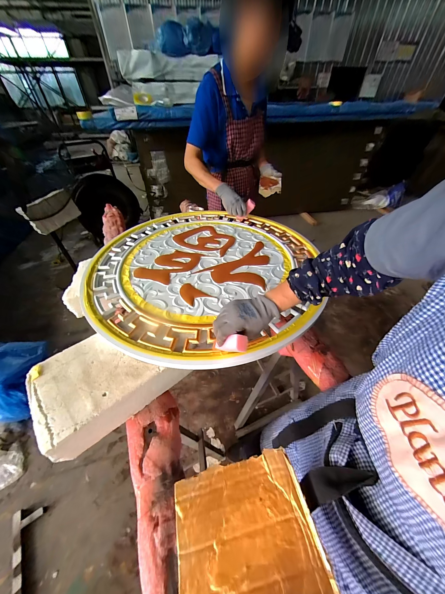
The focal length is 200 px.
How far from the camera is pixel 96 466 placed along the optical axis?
0.997 m

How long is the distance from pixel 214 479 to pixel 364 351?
1495mm

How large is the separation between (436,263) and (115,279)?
0.742m

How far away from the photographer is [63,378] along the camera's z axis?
1.461ft

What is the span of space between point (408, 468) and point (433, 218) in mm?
249

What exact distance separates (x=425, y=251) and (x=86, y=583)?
4.959 ft

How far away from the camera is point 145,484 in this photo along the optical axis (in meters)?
0.395

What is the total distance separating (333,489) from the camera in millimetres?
237

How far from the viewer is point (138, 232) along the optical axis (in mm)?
899

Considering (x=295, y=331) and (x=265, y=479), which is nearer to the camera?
(x=265, y=479)

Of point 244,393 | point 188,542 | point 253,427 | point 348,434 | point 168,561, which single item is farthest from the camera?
point 244,393

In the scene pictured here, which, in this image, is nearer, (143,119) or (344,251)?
(344,251)

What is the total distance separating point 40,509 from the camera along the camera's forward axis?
0.924m

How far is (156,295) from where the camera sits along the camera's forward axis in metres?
0.608

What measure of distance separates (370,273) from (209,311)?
368 millimetres

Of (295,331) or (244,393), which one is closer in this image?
(295,331)

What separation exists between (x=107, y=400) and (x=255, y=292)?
17.70 inches

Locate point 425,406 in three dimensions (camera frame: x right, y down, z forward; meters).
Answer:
(0.163, 0.088, 0.161)

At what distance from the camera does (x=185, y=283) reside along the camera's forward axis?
2.102ft

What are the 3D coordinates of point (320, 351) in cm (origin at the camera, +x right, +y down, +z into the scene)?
(28.2, 15.8, 57.7)

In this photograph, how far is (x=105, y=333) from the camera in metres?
0.502

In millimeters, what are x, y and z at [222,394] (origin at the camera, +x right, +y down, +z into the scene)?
(-3, 601, 1234)

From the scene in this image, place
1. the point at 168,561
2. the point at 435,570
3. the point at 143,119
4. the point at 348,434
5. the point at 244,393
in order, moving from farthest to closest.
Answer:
1. the point at 143,119
2. the point at 244,393
3. the point at 168,561
4. the point at 348,434
5. the point at 435,570
